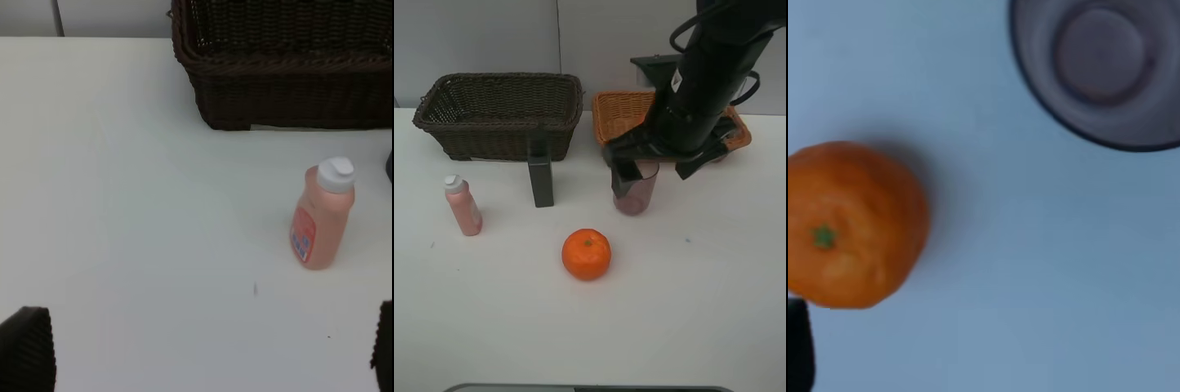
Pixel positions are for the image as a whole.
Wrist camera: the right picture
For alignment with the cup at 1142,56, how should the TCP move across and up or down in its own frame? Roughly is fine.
0.06 metres right / 0.04 metres up.
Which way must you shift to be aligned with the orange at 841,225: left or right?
Left.
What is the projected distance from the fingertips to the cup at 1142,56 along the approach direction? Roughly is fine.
0.14 metres.
